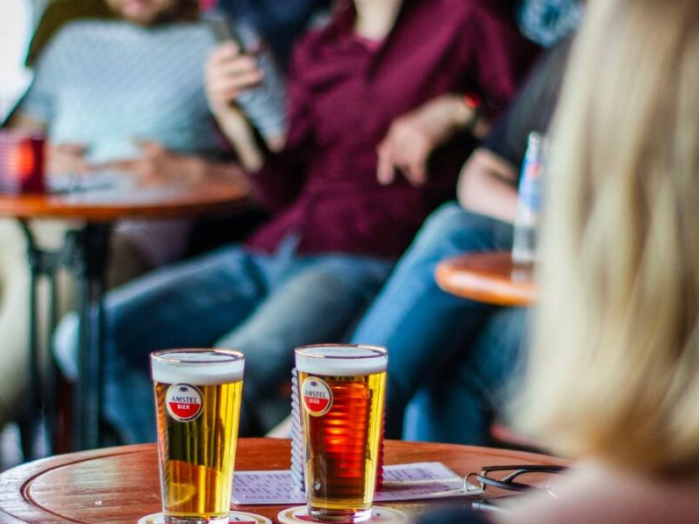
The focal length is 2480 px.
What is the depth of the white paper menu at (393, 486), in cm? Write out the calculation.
Endpoints: (231, 495), (472, 484)
Physical size ≈ 18.5 cm
Size in the image = sqrt((472 - 231)^2 + (495 - 484)^2) = 241 px
Depth = focal length * physical size / size in the image = 2480 * 18.5 / 241 = 190.4 cm
